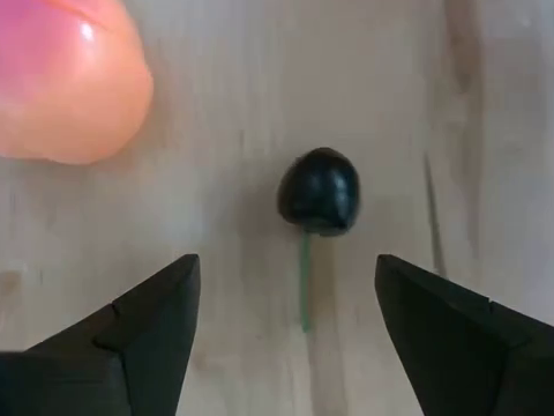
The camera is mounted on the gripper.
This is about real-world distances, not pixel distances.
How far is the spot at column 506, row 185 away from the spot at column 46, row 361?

Around 0.14 meters.

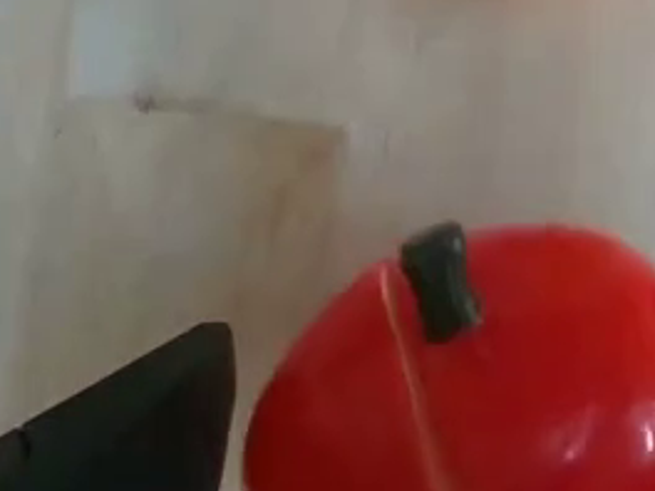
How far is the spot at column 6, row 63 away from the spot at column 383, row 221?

Around 0.06 meters.

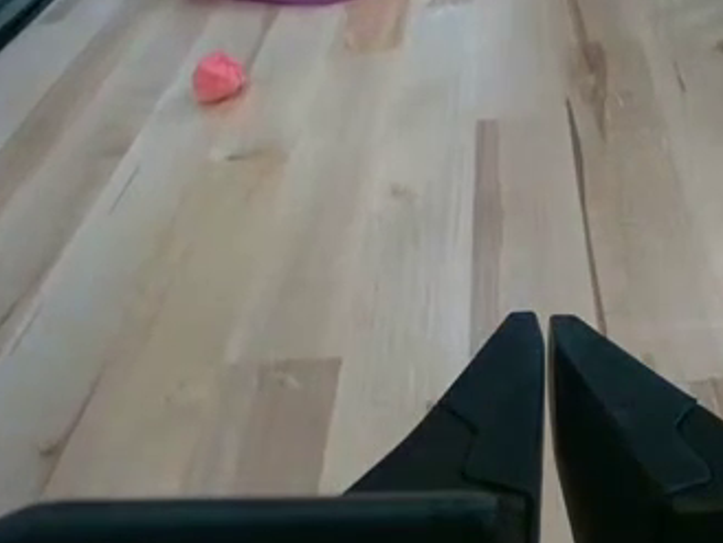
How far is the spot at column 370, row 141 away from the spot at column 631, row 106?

Around 0.13 meters.

